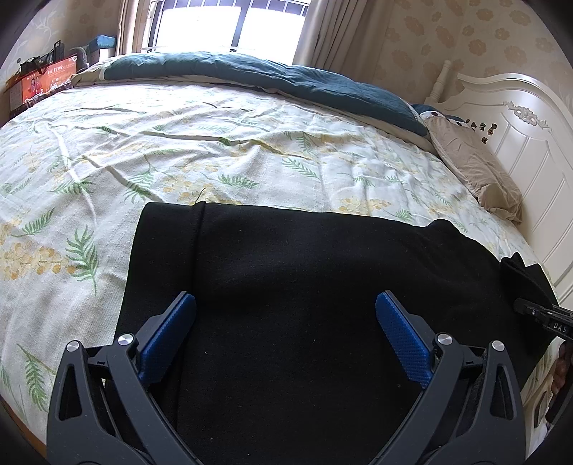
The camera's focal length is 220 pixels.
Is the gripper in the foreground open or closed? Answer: Open
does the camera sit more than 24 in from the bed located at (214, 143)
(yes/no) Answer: No
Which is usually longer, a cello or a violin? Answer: A cello is usually longer than a violin.
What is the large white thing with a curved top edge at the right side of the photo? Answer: A headboard
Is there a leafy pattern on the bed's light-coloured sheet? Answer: Yes, the sheet has green leaves printed on it.
